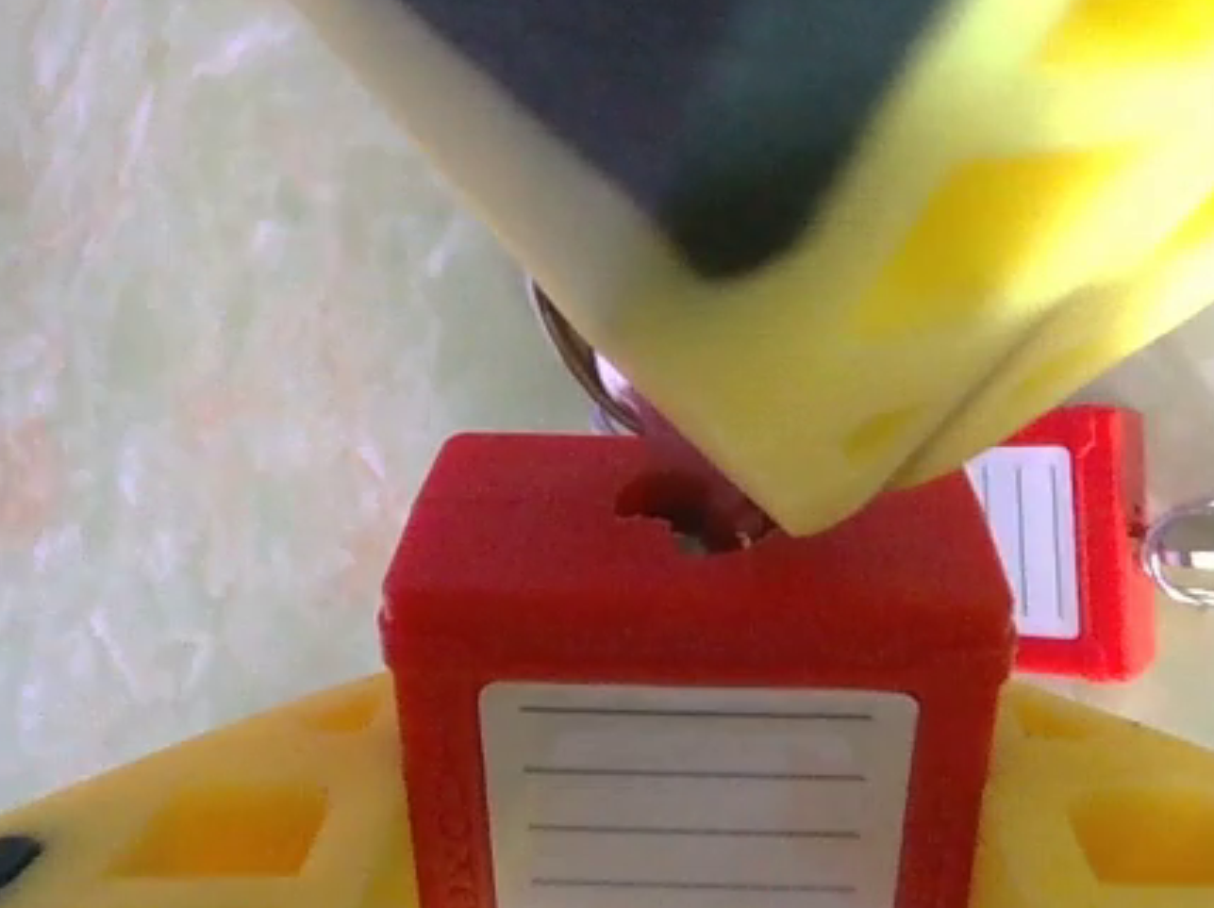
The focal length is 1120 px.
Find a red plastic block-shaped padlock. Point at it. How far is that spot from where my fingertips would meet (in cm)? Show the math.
Where the fingertips would meet: at (692, 658), depth ≈ 9.5 cm
Red plastic block-shaped padlock: at (694, 770), depth ≈ 6.8 cm
Forward = object depth - fingertip depth = 6.8 - 9.5 = -2.7 cm
Right of the fingertips ≈ 0.0 cm
Down from the fingertips ≈ -0.2 cm
Total distance = √(forward² + right² + down²) = √((-2.7)² + 0.0² + (-0.2)²) = 2.7 cm
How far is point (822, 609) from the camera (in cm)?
6.5
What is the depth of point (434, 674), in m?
0.066
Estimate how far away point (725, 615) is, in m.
0.065
